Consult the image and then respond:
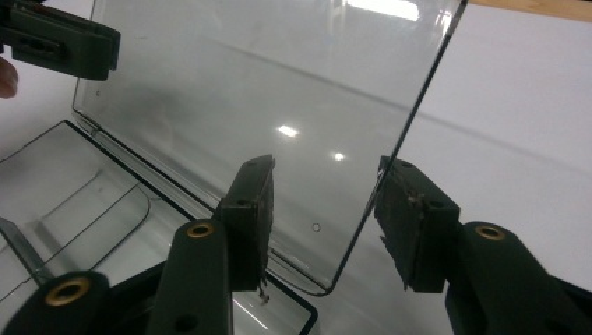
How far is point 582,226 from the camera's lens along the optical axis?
149mm

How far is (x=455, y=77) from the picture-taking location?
0.228 meters

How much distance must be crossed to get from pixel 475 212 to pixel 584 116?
4.26 inches

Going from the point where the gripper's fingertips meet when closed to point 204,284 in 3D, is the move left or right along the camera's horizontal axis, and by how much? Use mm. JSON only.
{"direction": "left", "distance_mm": 25}

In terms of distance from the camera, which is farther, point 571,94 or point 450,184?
point 571,94

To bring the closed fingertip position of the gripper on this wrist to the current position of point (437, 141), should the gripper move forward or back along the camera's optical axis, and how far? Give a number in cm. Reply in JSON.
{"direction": "forward", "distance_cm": 8.0}

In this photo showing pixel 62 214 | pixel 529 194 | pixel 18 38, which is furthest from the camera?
pixel 62 214

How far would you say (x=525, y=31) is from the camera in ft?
0.831

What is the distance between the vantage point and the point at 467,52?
0.245 metres

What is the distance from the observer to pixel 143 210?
0.175m

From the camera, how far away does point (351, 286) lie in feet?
0.474

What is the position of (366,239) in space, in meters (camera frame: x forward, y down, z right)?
(0.158, 0.038, 0.037)

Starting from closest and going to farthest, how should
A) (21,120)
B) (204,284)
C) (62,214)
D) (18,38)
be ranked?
(204,284) < (18,38) < (62,214) < (21,120)

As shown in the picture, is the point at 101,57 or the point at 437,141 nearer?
the point at 101,57

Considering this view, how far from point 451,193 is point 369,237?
0.055m

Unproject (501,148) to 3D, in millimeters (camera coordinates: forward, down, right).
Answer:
(183, -11, 126)

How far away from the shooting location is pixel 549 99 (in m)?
0.203

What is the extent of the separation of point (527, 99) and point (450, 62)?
0.203 feet

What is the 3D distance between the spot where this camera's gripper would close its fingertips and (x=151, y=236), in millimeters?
114

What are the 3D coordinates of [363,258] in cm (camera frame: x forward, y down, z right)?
(15.2, 4.6, 3.4)

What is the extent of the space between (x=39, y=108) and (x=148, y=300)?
0.297 metres

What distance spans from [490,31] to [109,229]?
322 millimetres

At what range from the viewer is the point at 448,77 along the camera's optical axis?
0.229 metres

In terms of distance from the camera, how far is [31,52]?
0.144m

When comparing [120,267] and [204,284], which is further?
[120,267]

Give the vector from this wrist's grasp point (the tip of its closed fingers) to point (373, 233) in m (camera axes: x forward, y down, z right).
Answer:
(0.047, 0.029, 0.032)

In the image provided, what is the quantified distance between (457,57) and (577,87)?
8.0 cm
